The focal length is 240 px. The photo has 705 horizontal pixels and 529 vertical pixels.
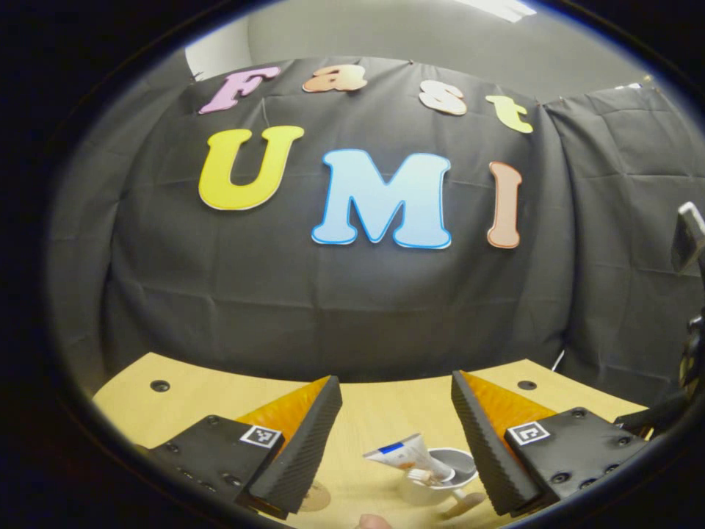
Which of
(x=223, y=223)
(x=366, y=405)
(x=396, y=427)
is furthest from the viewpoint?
(x=223, y=223)

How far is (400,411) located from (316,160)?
0.797m

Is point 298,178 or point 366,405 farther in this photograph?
point 298,178

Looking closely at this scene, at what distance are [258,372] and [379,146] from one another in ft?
2.993

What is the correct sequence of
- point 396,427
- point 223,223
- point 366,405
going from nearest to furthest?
1. point 396,427
2. point 366,405
3. point 223,223

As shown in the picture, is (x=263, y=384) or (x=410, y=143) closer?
(x=263, y=384)

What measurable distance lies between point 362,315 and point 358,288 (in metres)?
0.092

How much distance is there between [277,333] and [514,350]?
0.870 metres

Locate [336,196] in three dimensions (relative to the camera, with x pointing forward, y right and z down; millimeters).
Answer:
(663, -52, -224)

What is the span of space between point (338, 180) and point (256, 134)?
0.371 meters

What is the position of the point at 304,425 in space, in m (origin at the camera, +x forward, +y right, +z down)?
(0.080, -0.026, 0.079)

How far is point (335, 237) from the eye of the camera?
667 millimetres

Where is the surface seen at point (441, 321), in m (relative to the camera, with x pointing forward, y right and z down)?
(0.694, 0.282, 0.209)

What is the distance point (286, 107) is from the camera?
0.651m

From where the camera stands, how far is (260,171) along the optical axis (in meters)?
0.651

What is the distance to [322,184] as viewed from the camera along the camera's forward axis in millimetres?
663

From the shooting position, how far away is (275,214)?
25.70 inches

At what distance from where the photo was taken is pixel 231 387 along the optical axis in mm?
462

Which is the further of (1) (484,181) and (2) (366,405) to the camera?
(1) (484,181)

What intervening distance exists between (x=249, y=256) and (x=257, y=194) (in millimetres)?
212

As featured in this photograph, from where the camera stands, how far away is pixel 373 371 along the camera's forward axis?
678 millimetres

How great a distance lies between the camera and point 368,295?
2.203 feet

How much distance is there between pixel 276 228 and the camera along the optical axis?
654 millimetres
